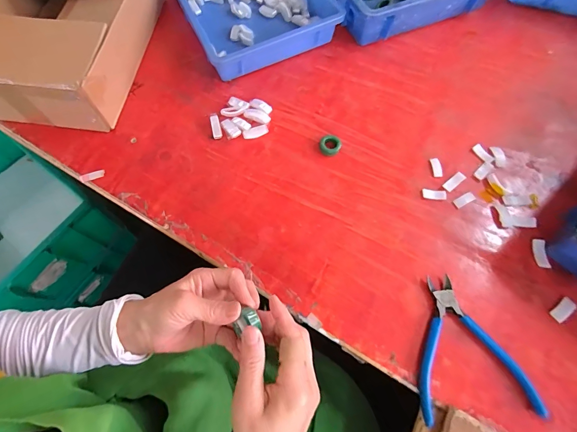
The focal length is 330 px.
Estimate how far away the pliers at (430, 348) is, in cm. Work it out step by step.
Edges: (428, 278), (428, 427)
Real size parallel to the image plane ≈ 16.6 cm
Size in the image = 427 − 278 = 149 px
Depth = focal length × real size / size in the image = 330 × 16.6 / 149 = 36.8 cm
